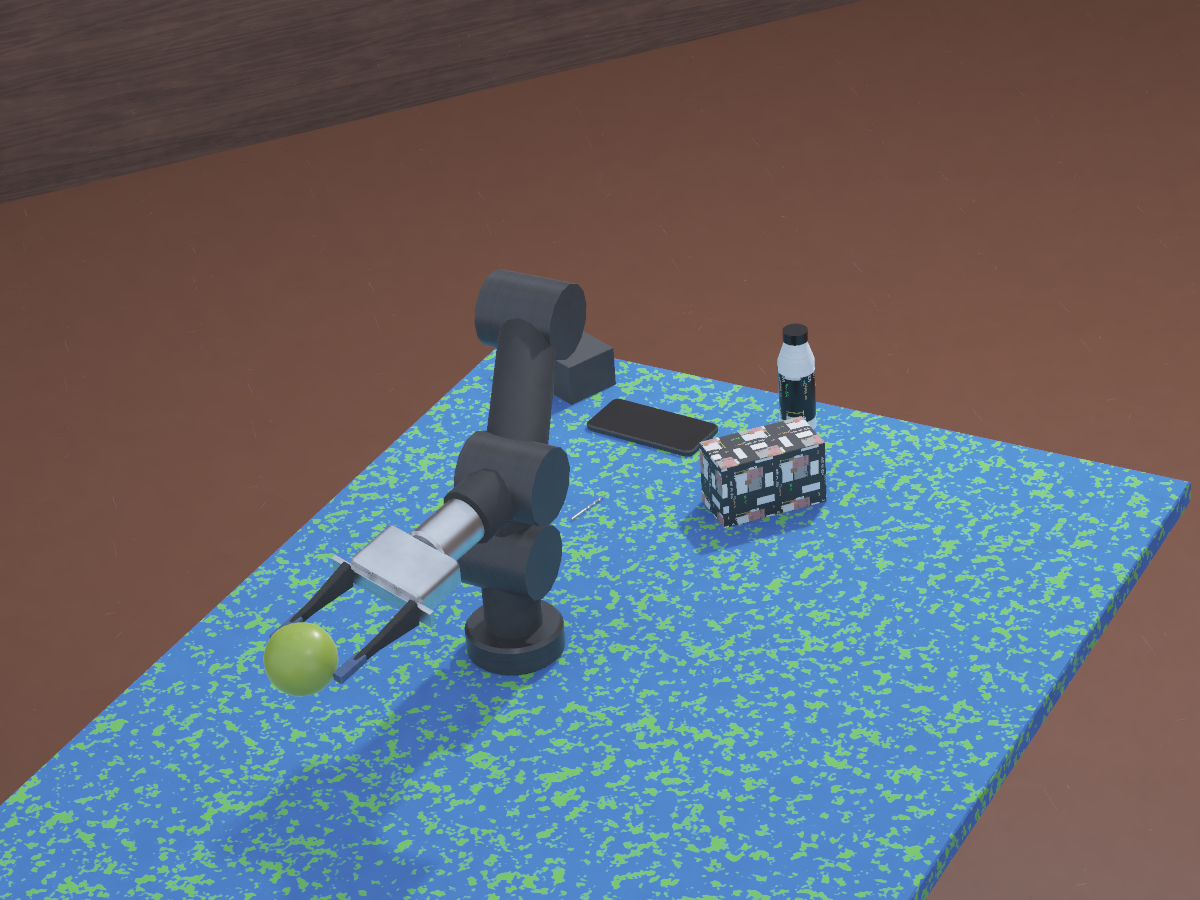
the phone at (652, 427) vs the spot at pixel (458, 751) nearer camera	the spot at pixel (458, 751)
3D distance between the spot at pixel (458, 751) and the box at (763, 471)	1.8 ft
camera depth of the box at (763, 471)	11.3 ft
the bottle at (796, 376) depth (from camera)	11.8 ft
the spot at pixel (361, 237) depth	18.3 ft
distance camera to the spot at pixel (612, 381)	12.3 ft
